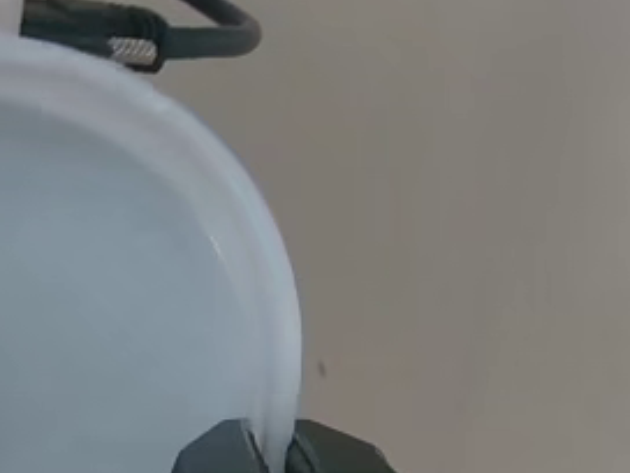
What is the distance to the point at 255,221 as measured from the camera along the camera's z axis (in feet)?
0.334

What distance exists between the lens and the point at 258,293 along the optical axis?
0.333ft

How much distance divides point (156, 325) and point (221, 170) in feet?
0.062

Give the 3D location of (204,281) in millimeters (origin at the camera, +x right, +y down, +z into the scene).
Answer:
(-13, 5, 103)

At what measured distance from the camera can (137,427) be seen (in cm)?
10.2

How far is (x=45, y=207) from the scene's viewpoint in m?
0.101

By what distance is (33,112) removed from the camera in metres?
0.096

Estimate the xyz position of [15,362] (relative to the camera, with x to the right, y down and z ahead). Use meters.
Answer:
(-0.035, 0.014, 0.100)

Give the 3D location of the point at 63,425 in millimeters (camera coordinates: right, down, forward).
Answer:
(-29, 22, 101)

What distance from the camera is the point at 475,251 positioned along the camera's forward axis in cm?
34.4

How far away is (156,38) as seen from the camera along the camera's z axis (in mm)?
152

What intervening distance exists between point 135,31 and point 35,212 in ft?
0.176

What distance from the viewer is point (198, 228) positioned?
0.337 feet

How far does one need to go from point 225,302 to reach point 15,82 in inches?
1.29

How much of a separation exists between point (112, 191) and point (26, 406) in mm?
27

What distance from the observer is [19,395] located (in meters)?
0.100
